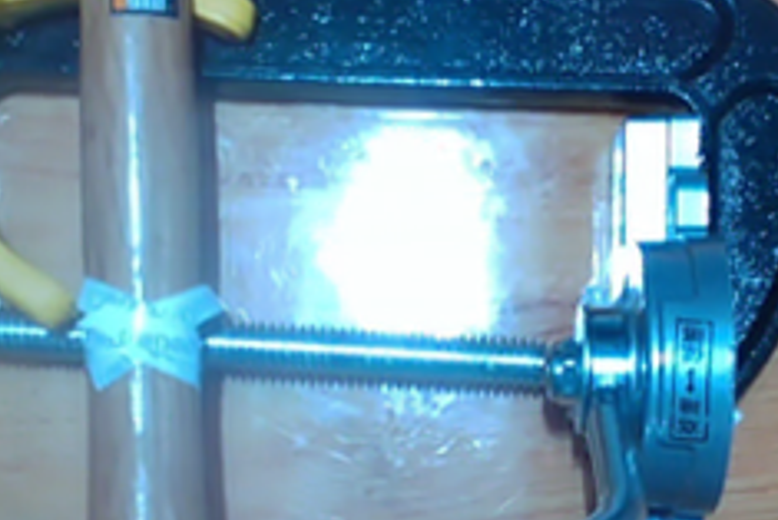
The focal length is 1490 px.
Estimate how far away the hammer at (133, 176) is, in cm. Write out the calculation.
Actual size: about 3.4 cm
Edges: (83, 177), (205, 176)
Apparent size = sqrt((205 - 83)^2 + (177 - 176)^2) = 122 px
Depth = focal length * actual size / apparent size = 1490 * 3.4 / 122 = 41.5 cm
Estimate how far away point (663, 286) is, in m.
0.377
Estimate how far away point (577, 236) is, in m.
0.465
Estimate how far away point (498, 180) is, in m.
0.467
